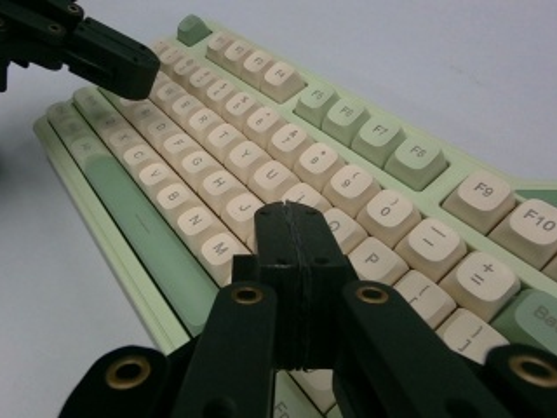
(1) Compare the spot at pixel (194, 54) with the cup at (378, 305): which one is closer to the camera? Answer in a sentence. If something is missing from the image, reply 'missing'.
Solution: missing
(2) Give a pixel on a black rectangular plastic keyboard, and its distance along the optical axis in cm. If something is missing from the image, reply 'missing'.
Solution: missing
(3) i need the depth for the spot at pixel (345, 248)
(Unit: cm) Round it. Tell me briefly.
Solution: Close to 14 cm.
(4) Give an estimate of the distance between the spot at pixel (382, 256) and the spot at pixel (540, 237). (Unit: cm) Round it. Answer in a sentence.
Solution: My estimate is 5 cm.
(5) At which pixel can you see the keyboard, and how far away, in cm? If something is missing from the image, reply 'missing'.
Solution: (232, 138), 18 cm
